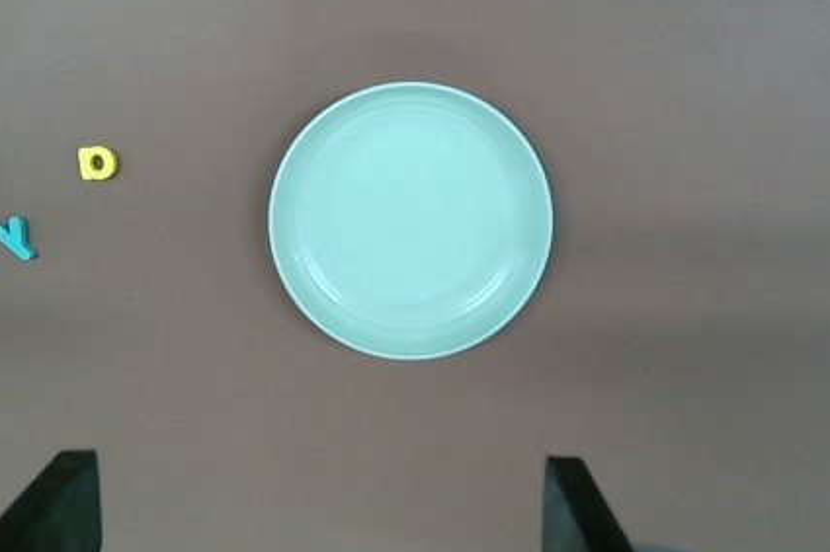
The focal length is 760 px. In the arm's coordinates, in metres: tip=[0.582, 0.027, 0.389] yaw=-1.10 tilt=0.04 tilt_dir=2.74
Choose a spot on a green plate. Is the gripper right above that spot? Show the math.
Green plate: pixel (411, 219)
Going straight down, the gripper lands at: (373, 205)
Offset right in the picture ≈ 0.027 m
Offset up in the picture ≈ -0.010 m
Picture right, in the arm's axes = (cos(yaw), sin(yaw)) = (cos(-1.10), sin(-1.10)) = (0.454, -0.891)
Picture up, in the arm's axes = (-sin(yaw), cos(yaw)) = (0.891, 0.454)
Move = offset right · picture right + offset up · picture up = 0.027 · (0.454, -0.891) + (-0.010) · (0.891, 0.454) = (0.003, -0.029) m
Goal = tip + move = (0.582, 0.027) + (0.003, -0.029) = (0.585, -0.002) m
Length of the move = √(0.003² + (-0.029)²) = 0.029 m
Lined up (within 0.02 m)? 0.029 ≥ 0.02, so no
